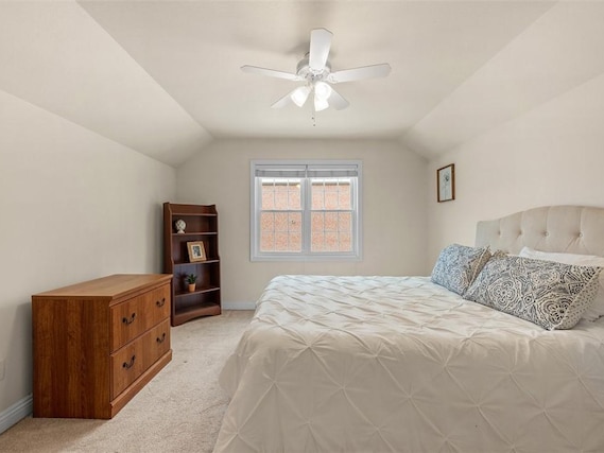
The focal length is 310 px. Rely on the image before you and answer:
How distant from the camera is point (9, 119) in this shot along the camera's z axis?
1.85 metres

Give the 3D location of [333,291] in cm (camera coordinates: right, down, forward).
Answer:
(26, 53, 249)

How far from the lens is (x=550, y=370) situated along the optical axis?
135 centimetres

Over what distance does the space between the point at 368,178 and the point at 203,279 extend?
2.77m

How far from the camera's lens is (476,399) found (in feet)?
4.39

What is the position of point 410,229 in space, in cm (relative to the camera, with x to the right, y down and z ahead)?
(156, 5, 445)

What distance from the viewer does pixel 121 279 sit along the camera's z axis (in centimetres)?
256

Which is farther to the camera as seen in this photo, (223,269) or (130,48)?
(223,269)

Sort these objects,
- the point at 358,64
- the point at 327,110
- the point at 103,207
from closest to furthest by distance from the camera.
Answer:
the point at 358,64 < the point at 103,207 < the point at 327,110

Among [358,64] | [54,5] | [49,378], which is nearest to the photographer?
[54,5]

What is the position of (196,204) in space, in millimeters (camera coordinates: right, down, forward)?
(-1501, -318, 4318)

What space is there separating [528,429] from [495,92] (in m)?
2.40

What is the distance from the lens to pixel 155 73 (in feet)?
7.95

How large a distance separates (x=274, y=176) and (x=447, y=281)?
2.75m

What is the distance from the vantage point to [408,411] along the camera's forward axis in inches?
52.9

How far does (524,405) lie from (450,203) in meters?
2.86

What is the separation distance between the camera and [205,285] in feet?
14.0

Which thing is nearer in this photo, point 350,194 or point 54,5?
point 54,5

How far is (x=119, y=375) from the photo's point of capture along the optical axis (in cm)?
200

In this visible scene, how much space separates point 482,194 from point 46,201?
3861 millimetres

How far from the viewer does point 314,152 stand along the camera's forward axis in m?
4.39

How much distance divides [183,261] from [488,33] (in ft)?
12.8

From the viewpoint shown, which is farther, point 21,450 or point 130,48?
point 130,48
